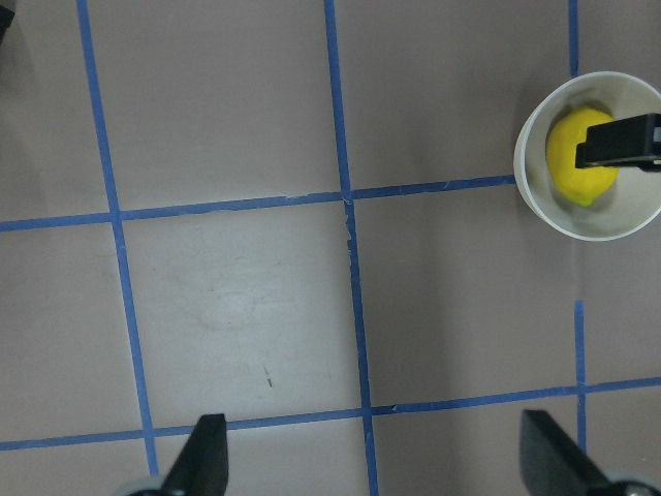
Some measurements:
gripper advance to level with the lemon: 31.2 cm
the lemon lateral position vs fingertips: 22.4 cm to the right
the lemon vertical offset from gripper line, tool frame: 8.4 cm up
